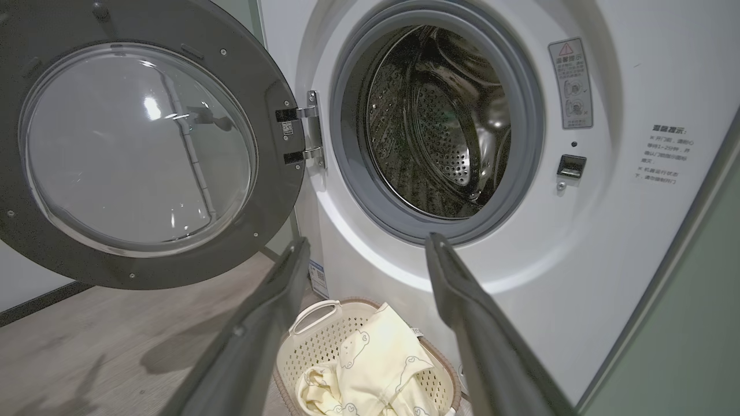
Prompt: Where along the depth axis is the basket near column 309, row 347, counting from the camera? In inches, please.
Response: around 21.7in

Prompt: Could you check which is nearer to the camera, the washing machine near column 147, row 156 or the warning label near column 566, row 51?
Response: the warning label

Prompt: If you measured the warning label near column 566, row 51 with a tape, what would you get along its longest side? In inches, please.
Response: around 3.2in

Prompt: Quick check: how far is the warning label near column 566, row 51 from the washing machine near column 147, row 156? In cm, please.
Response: around 52.4cm

